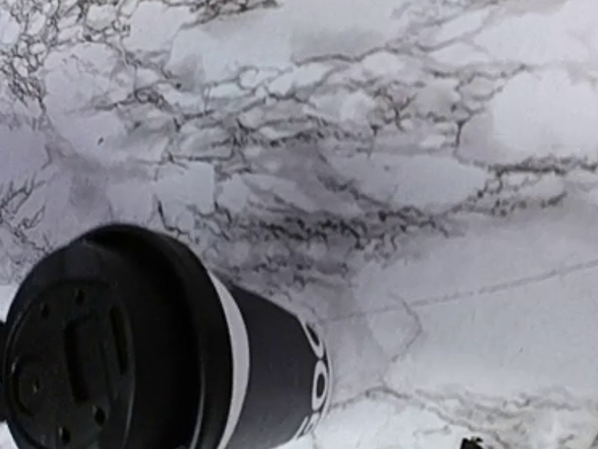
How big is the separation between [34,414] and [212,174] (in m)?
0.175

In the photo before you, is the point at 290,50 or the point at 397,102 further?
the point at 290,50

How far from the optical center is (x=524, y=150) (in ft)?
0.740

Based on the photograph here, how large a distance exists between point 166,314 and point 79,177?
240 millimetres

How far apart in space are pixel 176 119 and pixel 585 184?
8.91 inches

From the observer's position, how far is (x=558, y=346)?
7.87 inches

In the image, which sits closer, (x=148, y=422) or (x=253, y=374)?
(x=148, y=422)

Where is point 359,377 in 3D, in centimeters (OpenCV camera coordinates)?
(2.6, 6.6, 23.3)

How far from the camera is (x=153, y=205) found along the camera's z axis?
0.310 m

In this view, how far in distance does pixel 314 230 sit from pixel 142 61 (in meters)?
0.181

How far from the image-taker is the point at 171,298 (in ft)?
0.469

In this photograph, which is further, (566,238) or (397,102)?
(397,102)

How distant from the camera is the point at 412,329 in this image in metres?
0.229

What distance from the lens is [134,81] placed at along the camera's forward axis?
34.7 cm

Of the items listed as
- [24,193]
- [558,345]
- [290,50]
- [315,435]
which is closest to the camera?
[558,345]

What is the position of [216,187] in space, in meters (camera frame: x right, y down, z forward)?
(-0.044, -0.020, 0.293)

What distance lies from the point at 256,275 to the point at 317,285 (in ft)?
0.109

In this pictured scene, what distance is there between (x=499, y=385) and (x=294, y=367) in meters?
0.083

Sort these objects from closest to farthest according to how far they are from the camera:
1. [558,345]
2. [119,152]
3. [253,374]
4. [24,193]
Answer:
[253,374], [558,345], [119,152], [24,193]

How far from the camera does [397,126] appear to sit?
0.840 ft

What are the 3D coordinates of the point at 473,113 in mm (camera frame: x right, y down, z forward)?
(79, -50, 240)

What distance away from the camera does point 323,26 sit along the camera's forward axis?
0.290 metres

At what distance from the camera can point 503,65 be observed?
23.9 cm
